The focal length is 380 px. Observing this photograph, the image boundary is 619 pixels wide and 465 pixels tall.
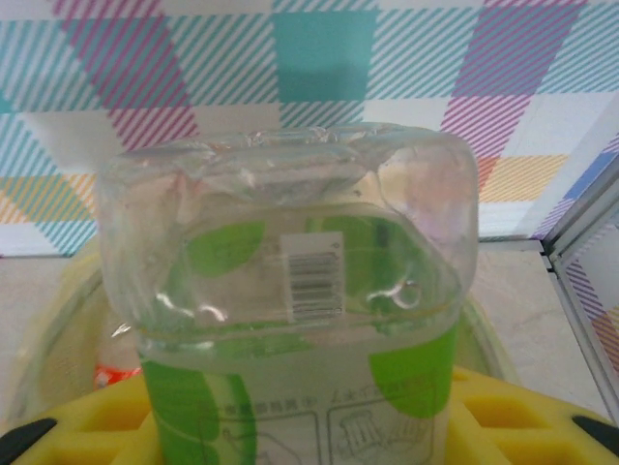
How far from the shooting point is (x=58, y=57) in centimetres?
33.1

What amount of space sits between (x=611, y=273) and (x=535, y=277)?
0.305 ft

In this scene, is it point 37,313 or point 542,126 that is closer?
point 542,126

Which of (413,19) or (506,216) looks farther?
(506,216)

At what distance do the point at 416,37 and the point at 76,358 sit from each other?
35.8cm

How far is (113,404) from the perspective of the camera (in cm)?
6.8

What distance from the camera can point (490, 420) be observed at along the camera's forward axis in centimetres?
7.0

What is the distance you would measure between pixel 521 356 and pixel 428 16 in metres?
0.42

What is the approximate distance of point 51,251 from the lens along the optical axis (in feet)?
1.87

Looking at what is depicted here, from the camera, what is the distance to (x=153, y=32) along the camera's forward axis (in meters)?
0.32

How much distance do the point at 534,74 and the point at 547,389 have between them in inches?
14.52

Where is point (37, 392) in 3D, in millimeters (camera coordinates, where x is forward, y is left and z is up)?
(199, 142, -84)

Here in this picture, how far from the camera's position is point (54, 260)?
22.52 inches

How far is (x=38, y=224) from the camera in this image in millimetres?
519

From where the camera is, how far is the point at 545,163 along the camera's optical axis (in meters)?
0.47

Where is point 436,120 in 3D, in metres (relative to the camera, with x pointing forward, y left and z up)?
(0.409, -0.142, 0.122)

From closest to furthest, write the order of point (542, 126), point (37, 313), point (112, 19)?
point (112, 19)
point (542, 126)
point (37, 313)

